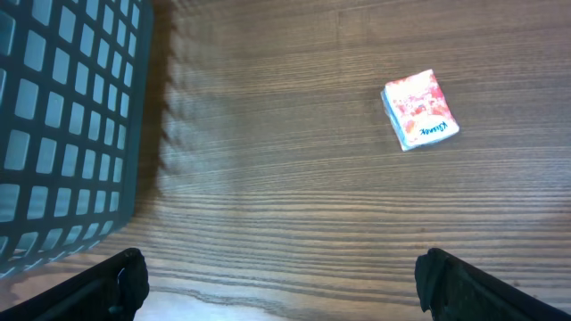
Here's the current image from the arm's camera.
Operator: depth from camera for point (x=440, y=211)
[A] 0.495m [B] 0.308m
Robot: [B]
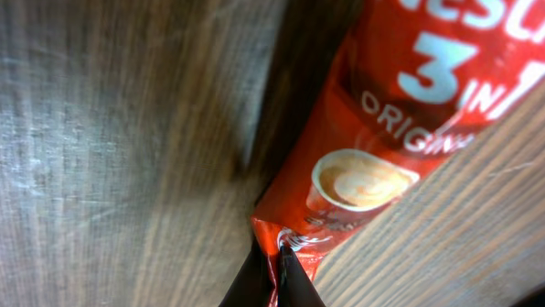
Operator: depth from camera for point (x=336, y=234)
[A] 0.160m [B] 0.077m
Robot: [B]
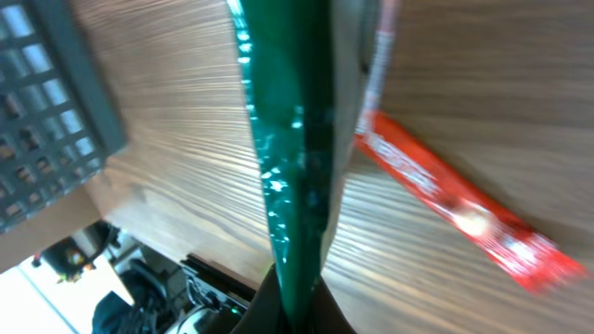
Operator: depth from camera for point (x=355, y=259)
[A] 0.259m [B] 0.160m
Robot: [A]
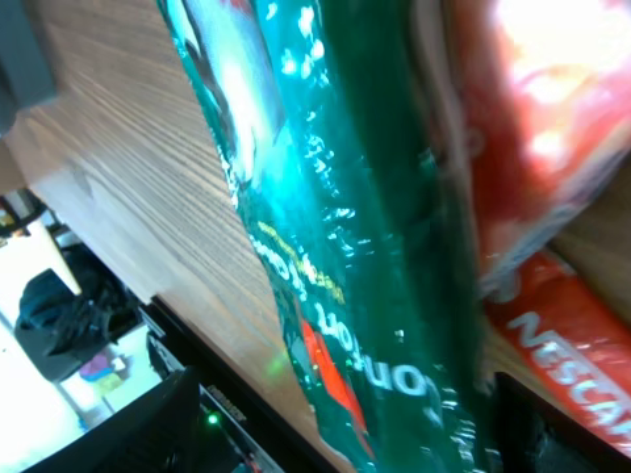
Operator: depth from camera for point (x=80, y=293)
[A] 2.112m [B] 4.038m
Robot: [A]
